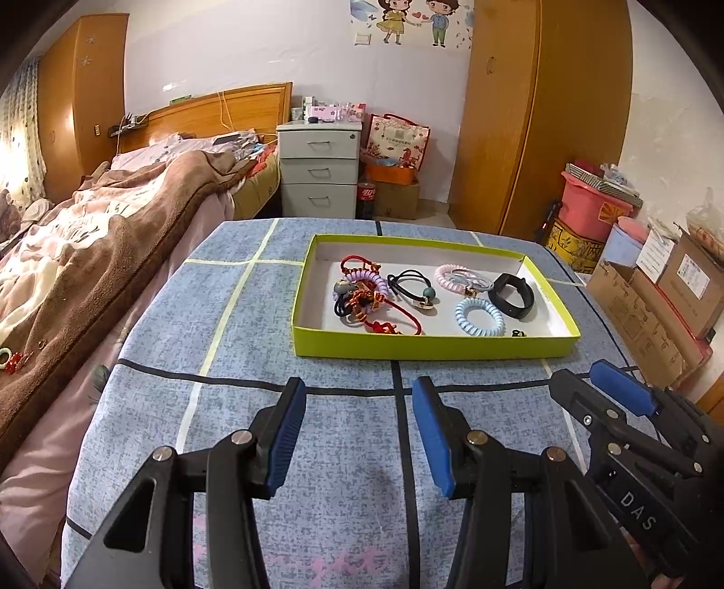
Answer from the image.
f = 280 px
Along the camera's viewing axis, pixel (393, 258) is 32.5 centimetres out.
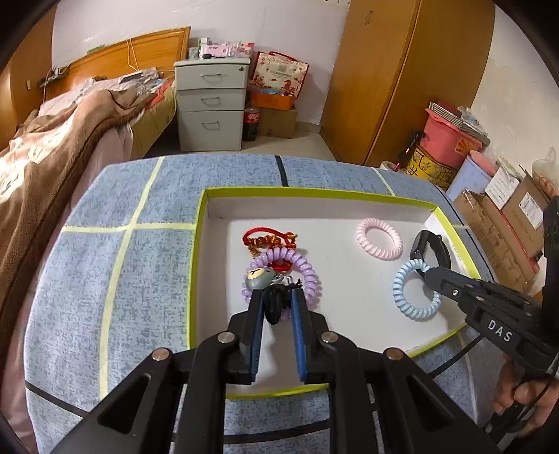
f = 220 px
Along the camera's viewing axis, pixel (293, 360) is 12.3 centimetres out.
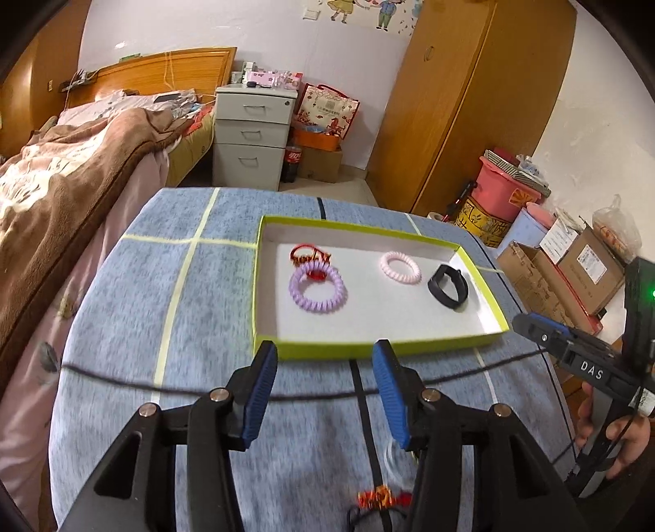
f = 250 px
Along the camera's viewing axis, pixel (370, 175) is 165.5 centimetres out.
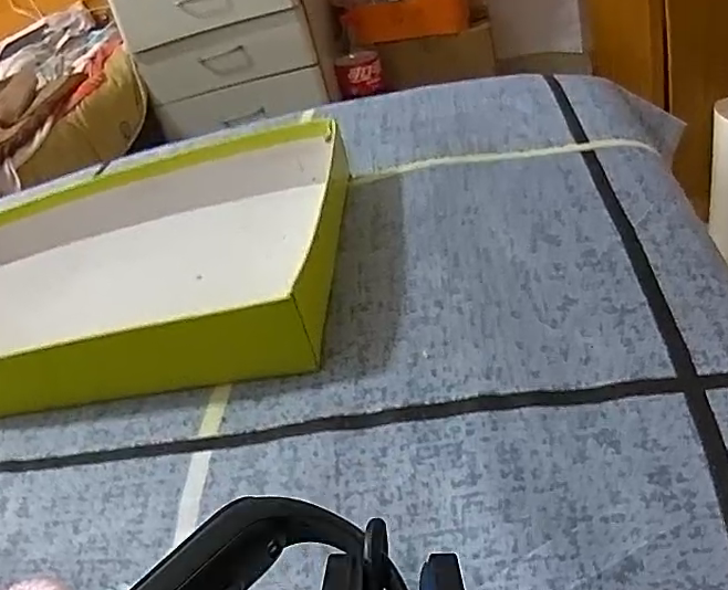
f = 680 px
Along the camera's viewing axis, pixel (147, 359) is 23.1 centimetres out.
